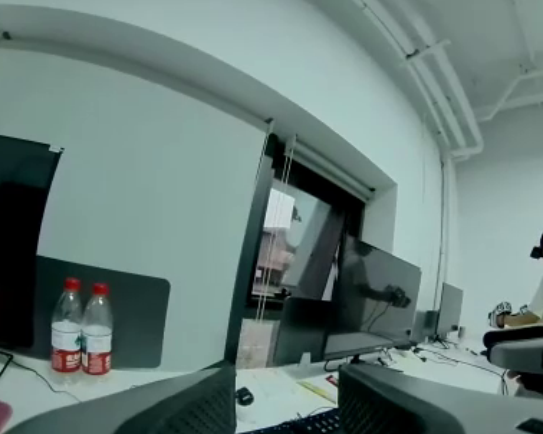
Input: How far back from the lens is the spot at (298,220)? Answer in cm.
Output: 124.1
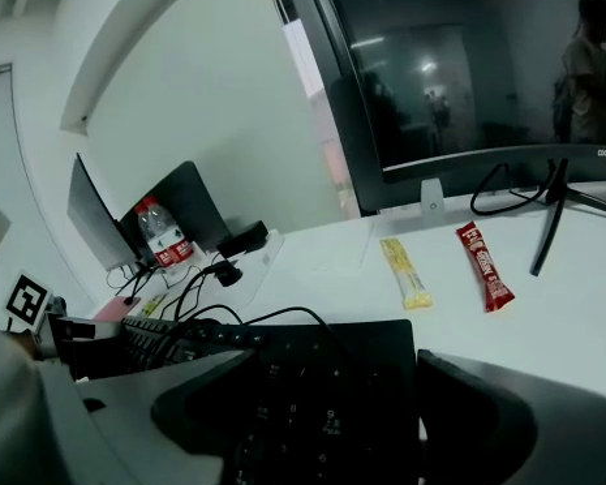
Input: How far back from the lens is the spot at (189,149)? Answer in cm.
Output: 66.0
